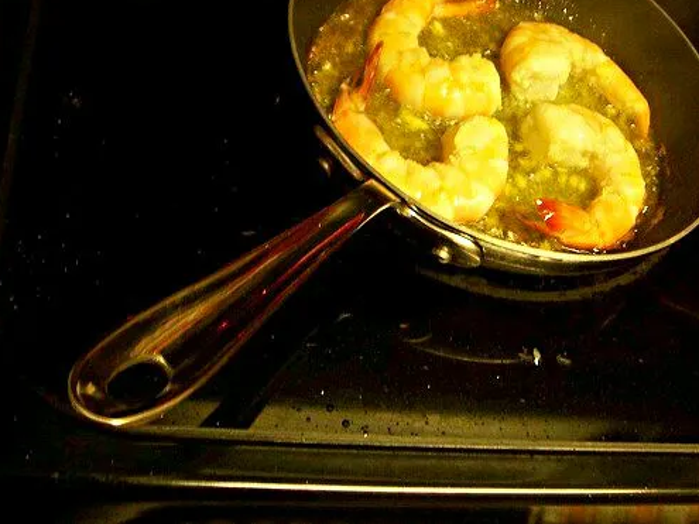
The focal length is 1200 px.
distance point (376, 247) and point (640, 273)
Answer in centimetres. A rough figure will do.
Around 13 cm
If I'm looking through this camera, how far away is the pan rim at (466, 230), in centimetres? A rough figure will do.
Around 49 cm
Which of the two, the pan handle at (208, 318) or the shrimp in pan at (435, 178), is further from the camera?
The shrimp in pan
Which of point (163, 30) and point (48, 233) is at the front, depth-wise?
Point (48, 233)
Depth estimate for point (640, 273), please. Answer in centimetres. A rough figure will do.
Around 58 cm
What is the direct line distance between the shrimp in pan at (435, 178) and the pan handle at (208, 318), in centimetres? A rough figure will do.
Around 14 cm
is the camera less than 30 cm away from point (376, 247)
No
